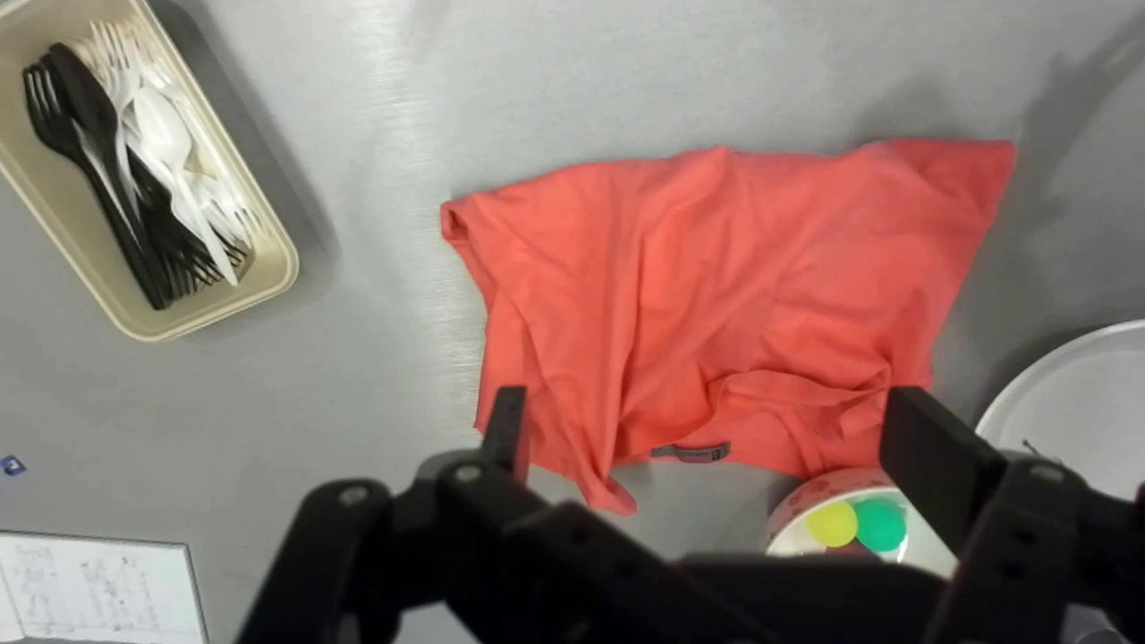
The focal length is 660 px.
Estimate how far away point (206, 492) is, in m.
0.591
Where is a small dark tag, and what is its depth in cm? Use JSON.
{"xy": [690, 452], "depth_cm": 54.1}
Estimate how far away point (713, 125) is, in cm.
45.1
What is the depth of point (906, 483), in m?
0.147
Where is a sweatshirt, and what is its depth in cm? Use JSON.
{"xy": [716, 268], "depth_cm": 43.2}
